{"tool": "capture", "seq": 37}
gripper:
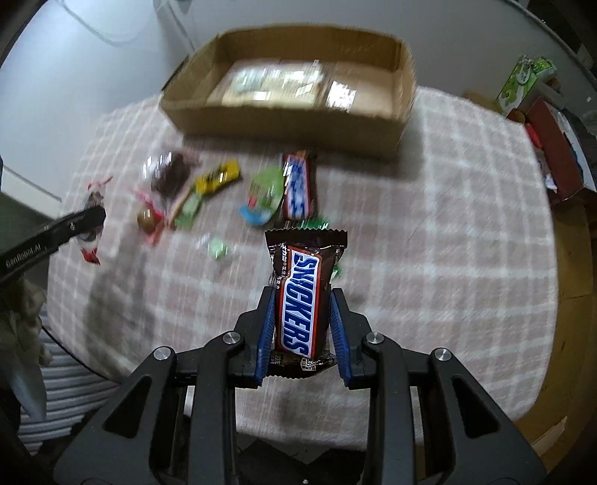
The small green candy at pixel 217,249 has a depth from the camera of 19.7 centimeters.
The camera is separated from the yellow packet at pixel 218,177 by 21.3 centimeters.
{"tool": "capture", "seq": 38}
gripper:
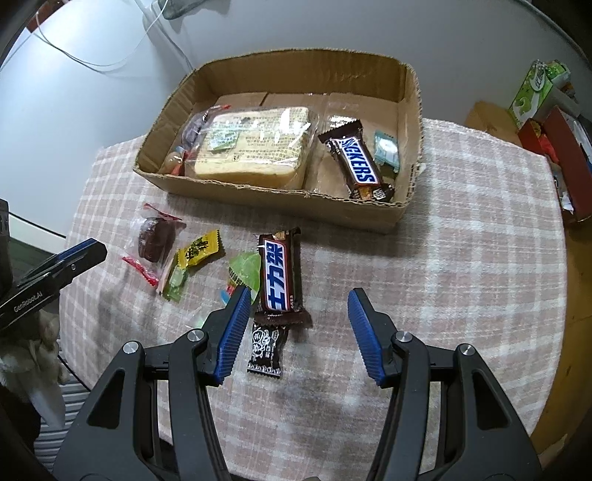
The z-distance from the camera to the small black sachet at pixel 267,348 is 16.2 centimeters.
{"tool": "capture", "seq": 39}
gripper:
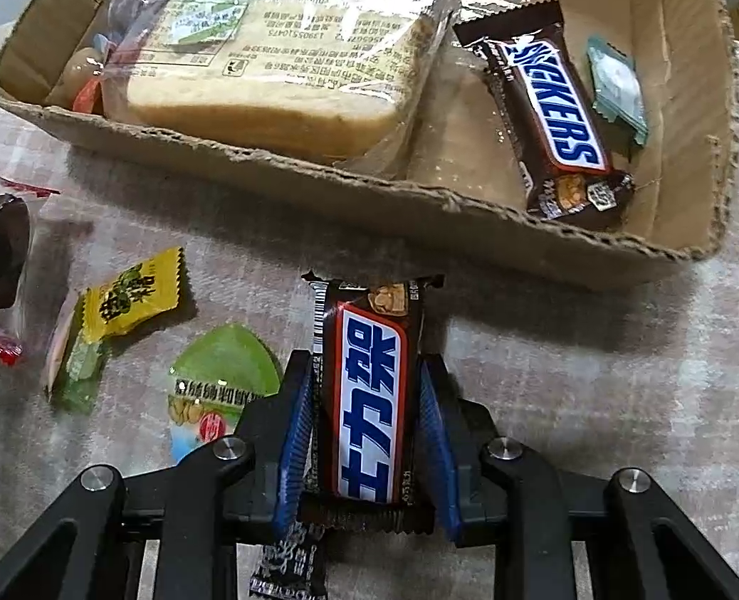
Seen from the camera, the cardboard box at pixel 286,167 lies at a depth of 8.6 centimeters.
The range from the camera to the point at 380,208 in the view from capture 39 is 10.2 centimeters.
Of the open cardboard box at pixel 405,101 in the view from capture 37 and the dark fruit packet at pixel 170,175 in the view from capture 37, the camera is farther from the dark fruit packet.
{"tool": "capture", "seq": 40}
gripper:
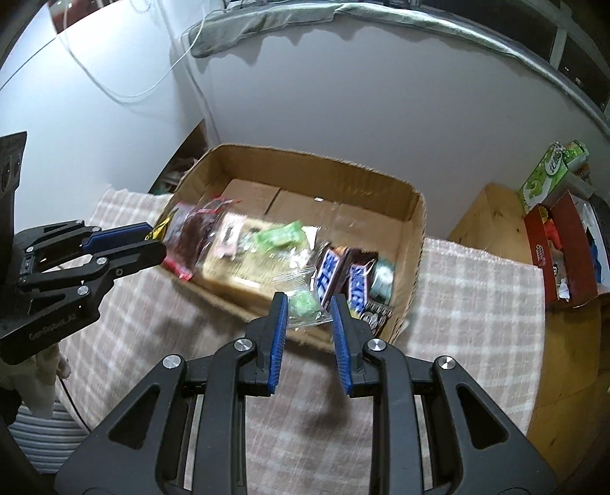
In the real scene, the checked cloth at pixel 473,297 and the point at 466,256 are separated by 5.1 centimeters, point to point.
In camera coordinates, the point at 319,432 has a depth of 16.7 centimeters.
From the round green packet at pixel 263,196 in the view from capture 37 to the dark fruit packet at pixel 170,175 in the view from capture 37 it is 11.5 centimeters.
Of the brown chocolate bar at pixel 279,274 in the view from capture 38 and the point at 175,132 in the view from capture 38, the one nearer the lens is the brown chocolate bar at pixel 279,274 in the view from capture 38.
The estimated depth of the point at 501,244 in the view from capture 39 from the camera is 10.1 centimeters.
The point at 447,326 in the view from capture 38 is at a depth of 14.5 centimeters.
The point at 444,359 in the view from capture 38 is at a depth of 6.5 centimeters.
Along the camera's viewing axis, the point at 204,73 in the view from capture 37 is 23.6 centimeters out.
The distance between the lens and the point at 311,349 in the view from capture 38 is 16.4 centimeters.
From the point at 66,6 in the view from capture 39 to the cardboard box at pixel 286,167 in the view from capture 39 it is 16.8 centimeters.
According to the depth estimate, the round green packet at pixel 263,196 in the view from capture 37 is 18.8 centimeters from the camera.
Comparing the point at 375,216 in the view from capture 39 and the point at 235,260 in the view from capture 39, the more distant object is the point at 235,260 in the view from capture 39.
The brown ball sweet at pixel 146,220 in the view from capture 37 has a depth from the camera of 20.8 centimeters.
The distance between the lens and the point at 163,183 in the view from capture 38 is 19.2 centimeters.
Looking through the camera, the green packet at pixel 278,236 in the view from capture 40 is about 22.2 centimeters away.
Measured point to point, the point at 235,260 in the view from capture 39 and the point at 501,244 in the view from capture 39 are 9.5 centimeters apart.
